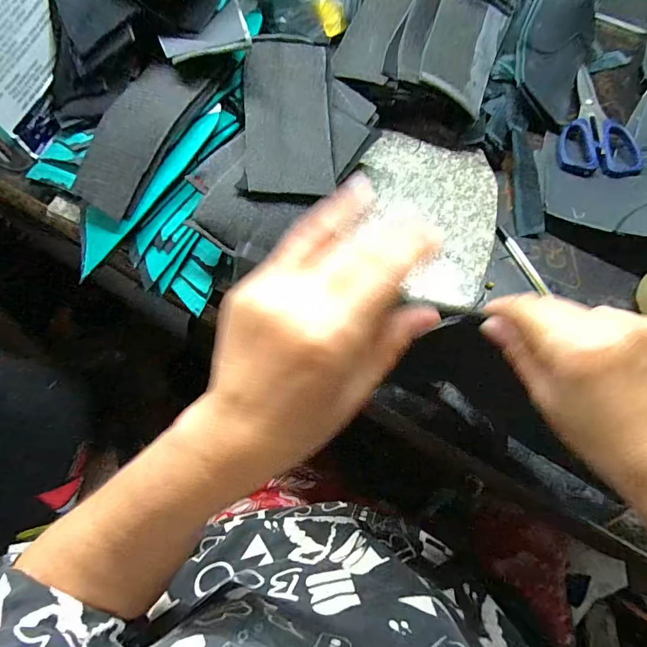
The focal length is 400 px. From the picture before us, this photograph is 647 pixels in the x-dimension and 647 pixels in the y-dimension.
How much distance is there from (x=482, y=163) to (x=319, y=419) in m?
0.36

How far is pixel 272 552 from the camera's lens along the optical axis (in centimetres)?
36.9

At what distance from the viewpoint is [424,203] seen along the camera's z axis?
1.309 ft

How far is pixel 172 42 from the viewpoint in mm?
362

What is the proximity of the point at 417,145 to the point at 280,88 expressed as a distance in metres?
0.15

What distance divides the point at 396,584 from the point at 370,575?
0.02 meters

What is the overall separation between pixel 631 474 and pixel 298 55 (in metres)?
0.42

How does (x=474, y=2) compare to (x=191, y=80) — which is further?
(x=474, y=2)

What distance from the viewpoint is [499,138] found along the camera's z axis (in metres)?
0.43

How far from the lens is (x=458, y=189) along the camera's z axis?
406 millimetres

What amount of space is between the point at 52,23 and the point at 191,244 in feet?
0.88

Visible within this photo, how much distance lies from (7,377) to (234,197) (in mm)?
342

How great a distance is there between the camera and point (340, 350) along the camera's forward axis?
0.16 metres

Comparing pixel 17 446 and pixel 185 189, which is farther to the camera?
pixel 17 446

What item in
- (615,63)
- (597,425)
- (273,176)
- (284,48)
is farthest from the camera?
(615,63)

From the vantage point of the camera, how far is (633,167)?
1.375 feet

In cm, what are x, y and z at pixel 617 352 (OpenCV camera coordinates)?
(14.1, 1.4, 19.2)

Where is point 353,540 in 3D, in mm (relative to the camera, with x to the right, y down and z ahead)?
(27, 196, 361)

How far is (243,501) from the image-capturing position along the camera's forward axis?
456 mm

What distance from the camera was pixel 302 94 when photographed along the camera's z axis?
0.37 metres

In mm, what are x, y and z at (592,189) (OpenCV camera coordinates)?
(277, -138, 413)

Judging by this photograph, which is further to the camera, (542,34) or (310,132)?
(542,34)

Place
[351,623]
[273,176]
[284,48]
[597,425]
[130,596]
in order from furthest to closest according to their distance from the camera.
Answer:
[284,48], [273,176], [351,623], [130,596], [597,425]
